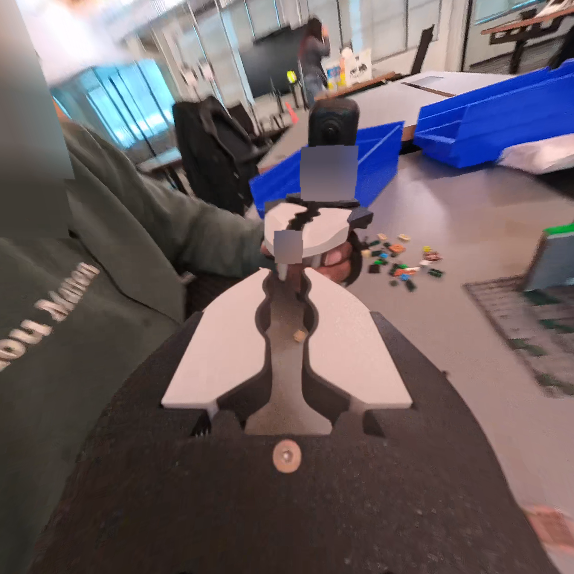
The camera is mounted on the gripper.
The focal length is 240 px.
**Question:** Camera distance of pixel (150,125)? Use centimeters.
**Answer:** 478.1 centimeters

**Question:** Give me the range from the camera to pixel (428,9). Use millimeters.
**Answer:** 4736 millimeters

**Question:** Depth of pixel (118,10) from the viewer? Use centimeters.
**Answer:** 378.6 centimeters

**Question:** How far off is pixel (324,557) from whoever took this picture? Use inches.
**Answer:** 1.5 inches

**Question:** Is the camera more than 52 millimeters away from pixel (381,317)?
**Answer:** yes

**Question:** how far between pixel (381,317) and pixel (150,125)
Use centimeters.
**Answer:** 631.7 centimeters

